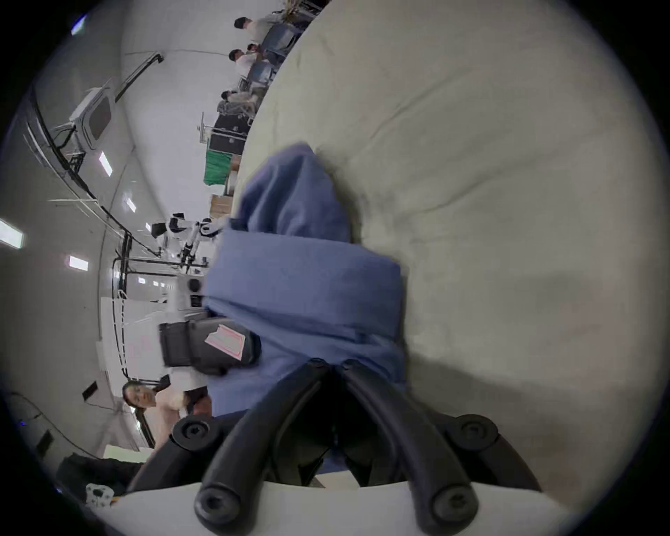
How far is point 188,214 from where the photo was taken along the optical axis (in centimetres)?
673.2

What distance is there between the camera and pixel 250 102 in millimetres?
2579

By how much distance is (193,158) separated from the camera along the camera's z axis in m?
6.584

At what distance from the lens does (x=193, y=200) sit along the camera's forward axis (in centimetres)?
683.7

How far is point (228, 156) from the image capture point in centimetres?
672.5

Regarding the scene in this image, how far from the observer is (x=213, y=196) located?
19.474 feet

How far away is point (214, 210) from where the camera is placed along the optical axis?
5868mm

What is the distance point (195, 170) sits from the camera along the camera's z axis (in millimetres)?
6716

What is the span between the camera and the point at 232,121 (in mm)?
3829
